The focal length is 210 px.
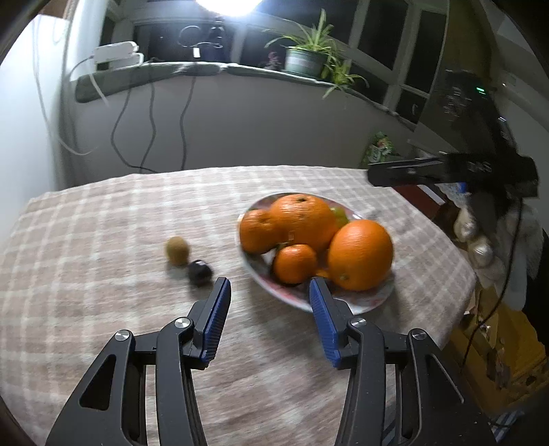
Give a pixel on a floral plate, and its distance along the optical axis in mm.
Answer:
[295, 297], 163 mm

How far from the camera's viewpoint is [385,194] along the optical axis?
43.4 centimetres

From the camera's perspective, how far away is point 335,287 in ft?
0.598

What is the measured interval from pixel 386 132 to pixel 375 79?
3.779 ft

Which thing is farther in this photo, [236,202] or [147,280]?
[236,202]

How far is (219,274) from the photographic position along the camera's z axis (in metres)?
0.199

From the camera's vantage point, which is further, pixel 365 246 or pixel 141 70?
pixel 141 70

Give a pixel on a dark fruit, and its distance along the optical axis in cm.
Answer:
[199, 272], 17.8 cm

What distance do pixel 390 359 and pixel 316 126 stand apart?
781mm

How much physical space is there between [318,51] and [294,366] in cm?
83.4

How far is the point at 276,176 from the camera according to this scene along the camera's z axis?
0.376 metres

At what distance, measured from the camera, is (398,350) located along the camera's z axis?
2.38 inches

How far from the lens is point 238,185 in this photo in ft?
1.076

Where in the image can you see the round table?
[85,240]

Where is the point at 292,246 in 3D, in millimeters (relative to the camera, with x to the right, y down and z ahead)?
(19, 16, 180)

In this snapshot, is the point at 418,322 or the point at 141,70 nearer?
the point at 418,322

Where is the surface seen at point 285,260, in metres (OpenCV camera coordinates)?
(0.012, 0.026, 0.171)

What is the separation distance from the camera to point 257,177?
360 mm

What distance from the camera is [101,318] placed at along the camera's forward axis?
12.8cm

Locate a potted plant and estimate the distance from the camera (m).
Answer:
[305,56], 0.541 m

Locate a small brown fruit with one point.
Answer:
[177,250]

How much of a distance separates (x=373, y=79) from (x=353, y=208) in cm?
189.9
